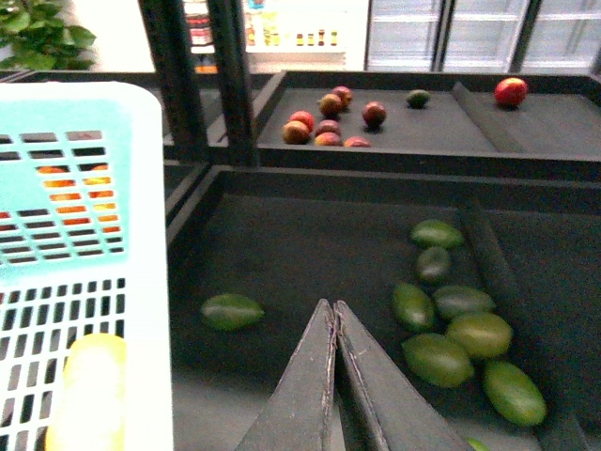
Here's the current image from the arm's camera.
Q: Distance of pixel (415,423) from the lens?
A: About 0.061 metres.
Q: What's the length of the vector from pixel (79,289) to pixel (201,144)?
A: About 0.632 metres.
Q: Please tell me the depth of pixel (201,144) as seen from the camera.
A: About 0.932 metres.
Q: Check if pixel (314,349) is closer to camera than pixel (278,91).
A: Yes.
